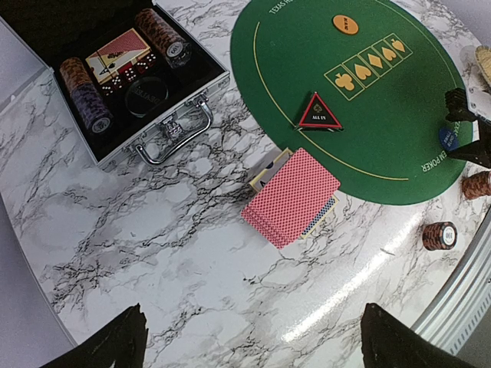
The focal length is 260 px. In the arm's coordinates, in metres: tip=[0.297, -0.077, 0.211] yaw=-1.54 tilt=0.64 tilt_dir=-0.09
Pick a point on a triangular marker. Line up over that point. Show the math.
Triangular marker: pixel (317, 116)
Going straight down, the gripper lands at: (238, 270)
Gap right in the picture ≈ 0.108 m
Gap up in the picture ≈ 0.193 m
Picture right, in the arm's axes = (cos(yaw), sin(yaw)) = (cos(-1.54), sin(-1.54)) = (0.031, -1.000)
Picture up, in the arm's axes = (-sin(yaw), cos(yaw)) = (1.000, 0.031)
Move = gap right × picture right + gap up × picture up = 0.108 × (0.031, -1.000) + 0.193 × (1.000, 0.031) = (0.196, -0.102) m
New position = tip + move = (0.297, -0.077) + (0.196, -0.102) = (0.493, -0.179) m
Length of the move = √(0.196² + (-0.102)²) = 0.221 m
Lined up before moving (within 0.02 m)? 0.221 ≥ 0.02, so no
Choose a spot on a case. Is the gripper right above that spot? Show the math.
Case: pixel (60, 31)
Going straight down, the gripper lands at: (238, 270)
Gap right in the picture ≈ -0.254 m
Gap up in the picture ≈ 0.307 m
Picture right, in the arm's axes = (cos(yaw), sin(yaw)) = (cos(-1.54), sin(-1.54)) = (0.031, -1.000)
Picture up, in the arm's axes = (-sin(yaw), cos(yaw)) = (1.000, 0.031)
Move = gap right × picture right + gap up × picture up = -0.254 × (0.031, -1.000) + 0.307 × (1.000, 0.031) = (0.299, 0.264) m
New position = tip + move = (0.297, -0.077) + (0.299, 0.264) = (0.596, 0.187) m
Length of the move = √(0.299² + 0.264²) = 0.399 m
Lined up (within 0.02 m)? 0.399 ≥ 0.02, so no
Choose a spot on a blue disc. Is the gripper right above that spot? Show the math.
Blue disc: pixel (449, 141)
Going straight down, the gripper lands at: (238, 270)
Gap right in the picture ≈ 0.362 m
Gap up in the picture ≈ 0.179 m
Picture right, in the arm's axes = (cos(yaw), sin(yaw)) = (cos(-1.54), sin(-1.54)) = (0.031, -1.000)
Picture up, in the arm's axes = (-sin(yaw), cos(yaw)) = (1.000, 0.031)
Move = gap right × picture right + gap up × picture up = 0.362 × (0.031, -1.000) + 0.179 × (1.000, 0.031) = (0.190, -0.356) m
New position = tip + move = (0.297, -0.077) + (0.190, -0.356) = (0.487, -0.433) m
Length of the move = √(0.190² + (-0.356)²) = 0.404 m
Lined up (within 0.02 m)? 0.404 ≥ 0.02, so no
